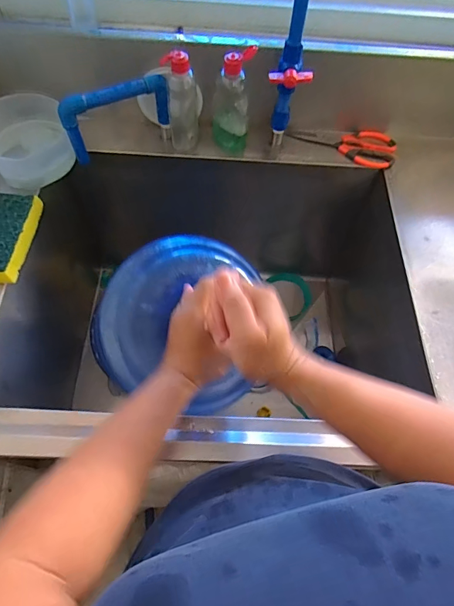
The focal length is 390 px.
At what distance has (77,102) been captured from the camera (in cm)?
58.1

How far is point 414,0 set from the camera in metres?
0.659

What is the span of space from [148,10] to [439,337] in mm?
703

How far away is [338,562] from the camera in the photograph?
18.2 cm

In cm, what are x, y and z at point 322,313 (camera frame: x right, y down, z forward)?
(24.8, 2.7, 100.8)

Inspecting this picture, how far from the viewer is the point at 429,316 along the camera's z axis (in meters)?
0.571

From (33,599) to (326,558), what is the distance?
0.545ft

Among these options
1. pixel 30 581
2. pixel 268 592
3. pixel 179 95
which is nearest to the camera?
pixel 268 592

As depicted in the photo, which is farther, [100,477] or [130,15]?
[130,15]

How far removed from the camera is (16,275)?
549 millimetres

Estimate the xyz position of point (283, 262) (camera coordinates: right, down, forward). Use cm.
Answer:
(15.7, -11.1, 107.0)

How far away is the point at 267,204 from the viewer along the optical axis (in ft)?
3.265

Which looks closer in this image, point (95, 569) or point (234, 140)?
point (95, 569)

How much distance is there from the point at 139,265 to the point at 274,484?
1.089 feet

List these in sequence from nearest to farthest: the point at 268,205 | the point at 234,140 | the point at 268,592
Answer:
the point at 268,592 → the point at 234,140 → the point at 268,205

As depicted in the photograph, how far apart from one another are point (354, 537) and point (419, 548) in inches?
1.16

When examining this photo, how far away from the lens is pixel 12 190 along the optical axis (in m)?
0.665

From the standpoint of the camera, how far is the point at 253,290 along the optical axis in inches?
13.34

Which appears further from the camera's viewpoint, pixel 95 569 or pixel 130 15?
pixel 130 15

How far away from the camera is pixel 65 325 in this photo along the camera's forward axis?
0.845 metres

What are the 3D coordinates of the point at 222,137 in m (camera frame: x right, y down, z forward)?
(-0.008, -0.301, 0.702)

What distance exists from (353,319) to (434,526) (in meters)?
0.740

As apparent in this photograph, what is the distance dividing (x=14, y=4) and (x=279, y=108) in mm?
468
